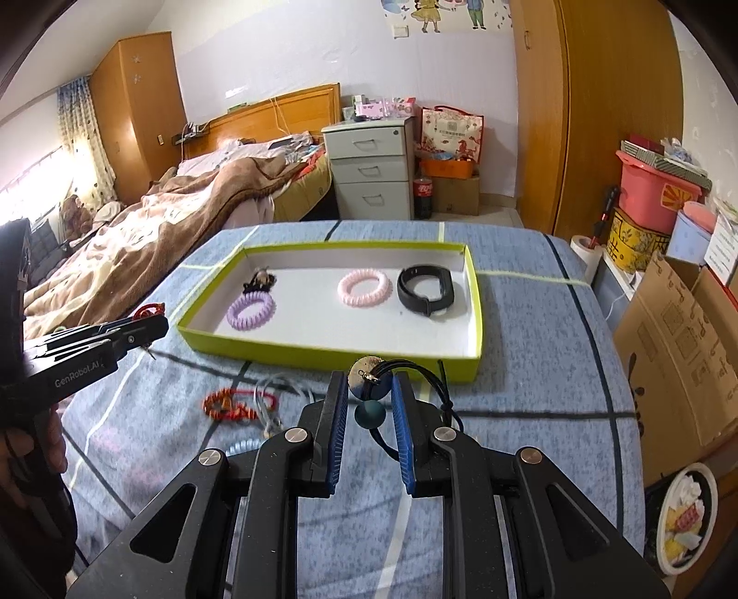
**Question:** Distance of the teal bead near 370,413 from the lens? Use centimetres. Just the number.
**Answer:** 11.4

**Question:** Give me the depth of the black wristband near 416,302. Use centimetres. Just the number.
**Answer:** 24.6

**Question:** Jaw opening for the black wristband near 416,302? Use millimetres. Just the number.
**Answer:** 50

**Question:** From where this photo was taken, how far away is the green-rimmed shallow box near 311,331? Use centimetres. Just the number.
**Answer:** 25.4

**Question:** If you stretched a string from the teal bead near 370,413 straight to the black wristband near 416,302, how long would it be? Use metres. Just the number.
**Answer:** 0.147

